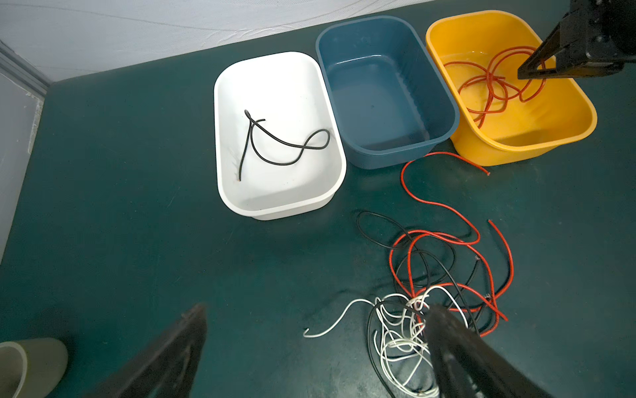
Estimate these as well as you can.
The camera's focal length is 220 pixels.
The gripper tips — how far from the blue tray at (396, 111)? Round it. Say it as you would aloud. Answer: thirty-seven centimetres
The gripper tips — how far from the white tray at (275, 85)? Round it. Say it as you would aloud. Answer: thirty-eight centimetres
